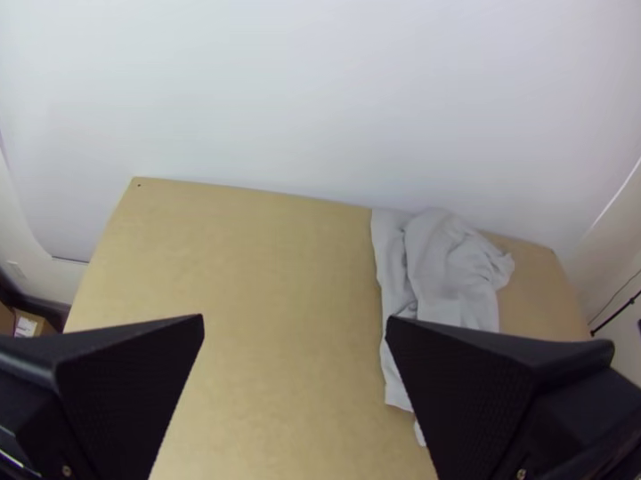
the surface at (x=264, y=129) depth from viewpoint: 0.514 m
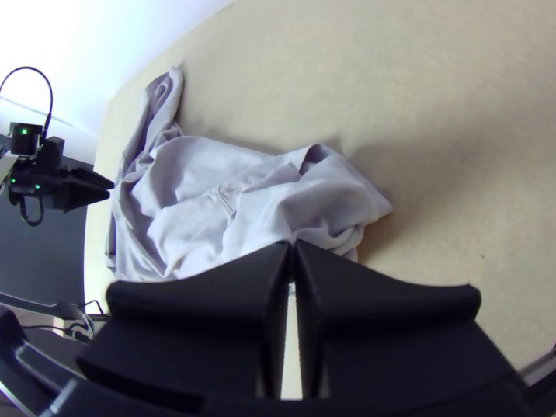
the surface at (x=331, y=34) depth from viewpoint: 0.259 m
